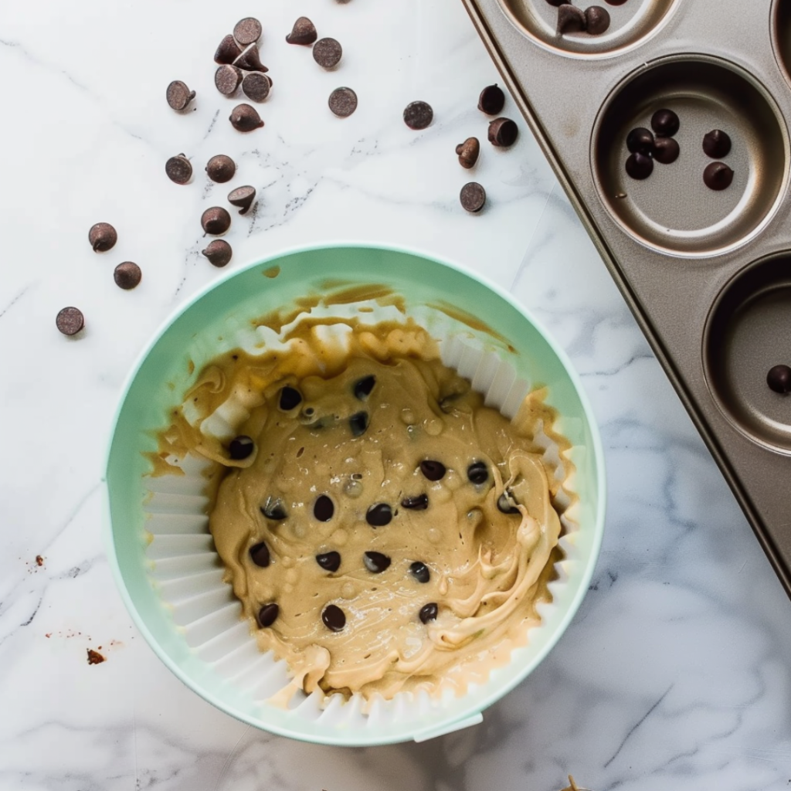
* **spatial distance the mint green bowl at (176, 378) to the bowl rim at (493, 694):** 16 cm.
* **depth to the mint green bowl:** 49 cm.
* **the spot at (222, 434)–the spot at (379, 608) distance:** 9 cm.
